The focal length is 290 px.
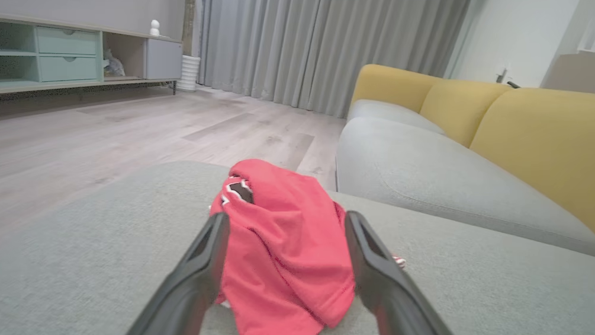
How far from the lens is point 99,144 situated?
4.500ft

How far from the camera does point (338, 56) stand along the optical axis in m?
3.572

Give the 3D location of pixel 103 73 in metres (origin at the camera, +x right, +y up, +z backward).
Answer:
(-1.446, 0.702, -2.151)

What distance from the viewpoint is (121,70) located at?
2323mm

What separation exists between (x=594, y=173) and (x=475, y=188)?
1.321 ft

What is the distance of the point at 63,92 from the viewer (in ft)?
6.888

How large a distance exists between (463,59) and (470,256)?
10.371ft

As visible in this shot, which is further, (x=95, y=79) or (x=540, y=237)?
(x=95, y=79)

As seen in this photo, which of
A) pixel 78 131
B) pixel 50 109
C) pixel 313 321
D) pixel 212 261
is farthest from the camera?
pixel 50 109

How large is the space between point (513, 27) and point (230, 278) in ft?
9.004

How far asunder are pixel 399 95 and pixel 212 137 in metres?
1.807

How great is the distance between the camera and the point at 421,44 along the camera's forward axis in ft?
11.205

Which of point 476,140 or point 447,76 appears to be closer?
point 476,140

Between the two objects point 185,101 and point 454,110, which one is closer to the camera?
point 454,110

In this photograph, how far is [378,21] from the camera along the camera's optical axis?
3417 millimetres

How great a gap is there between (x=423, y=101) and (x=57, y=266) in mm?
2904

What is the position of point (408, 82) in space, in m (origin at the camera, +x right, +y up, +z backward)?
(0.998, 0.757, -2.732)

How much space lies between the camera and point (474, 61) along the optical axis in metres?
2.675

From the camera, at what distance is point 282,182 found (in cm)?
31.9

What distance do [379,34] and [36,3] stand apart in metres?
3.093

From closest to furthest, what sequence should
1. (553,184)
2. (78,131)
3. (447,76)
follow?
(553,184), (78,131), (447,76)

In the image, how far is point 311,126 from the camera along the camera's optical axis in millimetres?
2846

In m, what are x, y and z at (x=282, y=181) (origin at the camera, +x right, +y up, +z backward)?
(-0.016, -0.016, -0.323)
